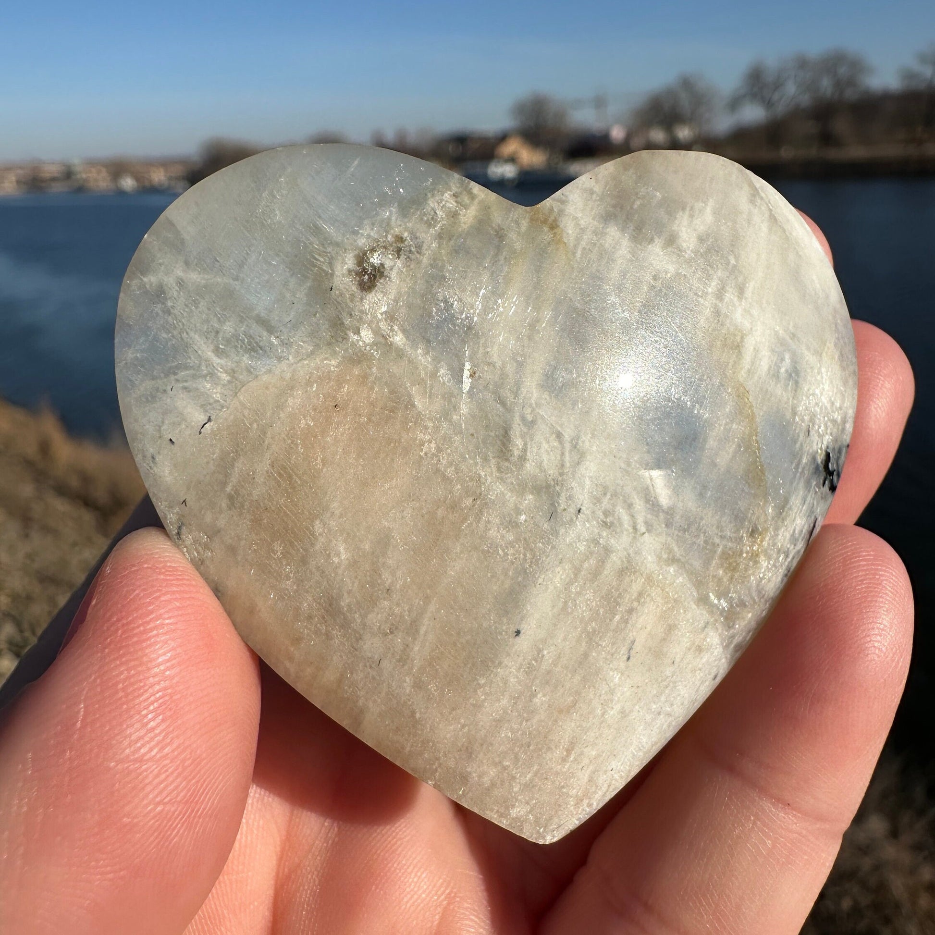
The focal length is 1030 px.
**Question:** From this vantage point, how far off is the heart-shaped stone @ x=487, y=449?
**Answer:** 8.9 cm

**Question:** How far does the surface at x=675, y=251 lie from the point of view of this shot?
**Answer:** 9.2 cm

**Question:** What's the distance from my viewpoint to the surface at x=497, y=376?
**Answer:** 8.9 cm

